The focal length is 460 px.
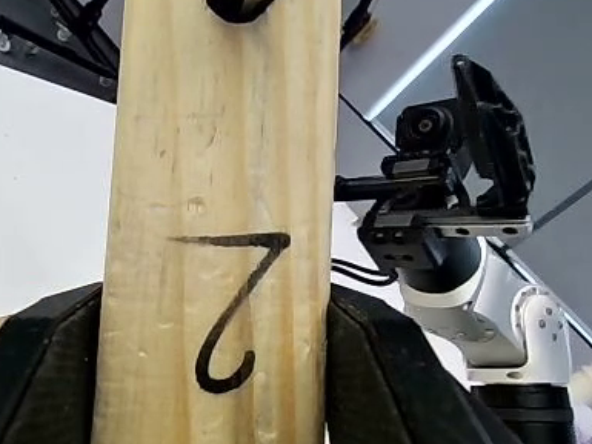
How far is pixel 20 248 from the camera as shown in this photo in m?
0.318

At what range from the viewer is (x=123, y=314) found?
0.241 feet

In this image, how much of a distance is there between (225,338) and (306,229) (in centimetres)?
2.3

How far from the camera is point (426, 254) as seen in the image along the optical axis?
0.265 meters

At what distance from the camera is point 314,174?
0.278ft

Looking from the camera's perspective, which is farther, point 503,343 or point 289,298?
point 503,343

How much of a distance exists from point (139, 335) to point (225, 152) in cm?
3.4

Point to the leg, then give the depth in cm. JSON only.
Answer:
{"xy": [223, 162], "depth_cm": 8.0}

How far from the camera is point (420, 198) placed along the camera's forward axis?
0.863ft

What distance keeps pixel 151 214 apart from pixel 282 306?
0.027 m

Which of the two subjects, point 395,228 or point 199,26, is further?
point 395,228

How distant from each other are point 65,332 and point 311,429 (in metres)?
0.044

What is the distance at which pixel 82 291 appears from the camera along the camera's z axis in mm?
80

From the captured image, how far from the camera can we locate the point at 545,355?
0.324 metres

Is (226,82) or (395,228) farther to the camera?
(395,228)

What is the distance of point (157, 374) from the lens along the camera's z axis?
0.239ft

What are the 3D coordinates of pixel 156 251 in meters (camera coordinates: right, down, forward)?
(-0.024, 0.005, 0.077)

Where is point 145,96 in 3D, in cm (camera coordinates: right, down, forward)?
(-2.6, -2.2, 8.0)
